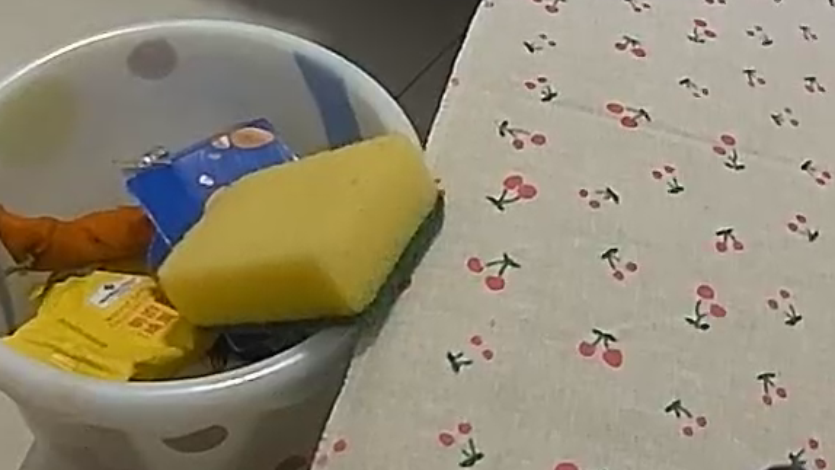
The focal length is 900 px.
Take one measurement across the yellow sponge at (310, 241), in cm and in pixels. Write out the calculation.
True span ≈ 9.6 cm
Opposite edges: (159, 284), (432, 207)
Apparent span = √((432 - 159)² + (284 - 207)²) = 284 px
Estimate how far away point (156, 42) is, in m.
0.369
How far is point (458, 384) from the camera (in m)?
0.249
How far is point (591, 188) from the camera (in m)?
0.303
